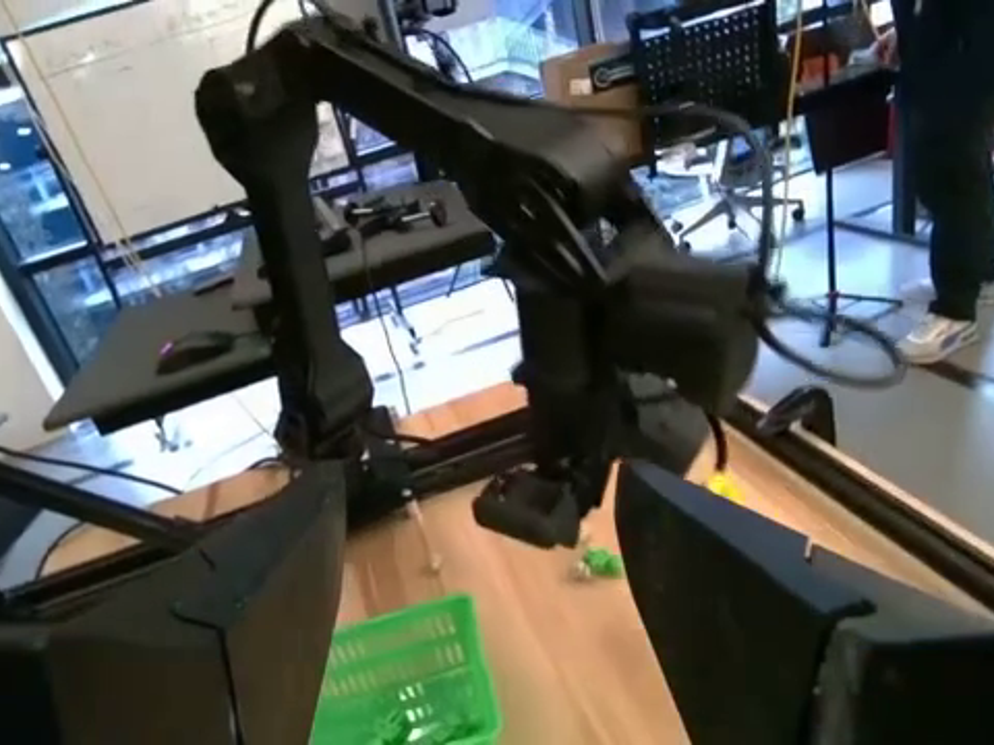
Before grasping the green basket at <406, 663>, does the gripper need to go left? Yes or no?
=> yes
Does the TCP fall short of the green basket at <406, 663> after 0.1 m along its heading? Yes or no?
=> yes
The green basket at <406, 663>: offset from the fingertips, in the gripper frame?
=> left by 0.025 m, down by 0.296 m, forward by 0.267 m
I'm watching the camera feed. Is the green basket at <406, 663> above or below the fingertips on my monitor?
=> below
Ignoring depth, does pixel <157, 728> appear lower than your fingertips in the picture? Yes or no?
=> yes
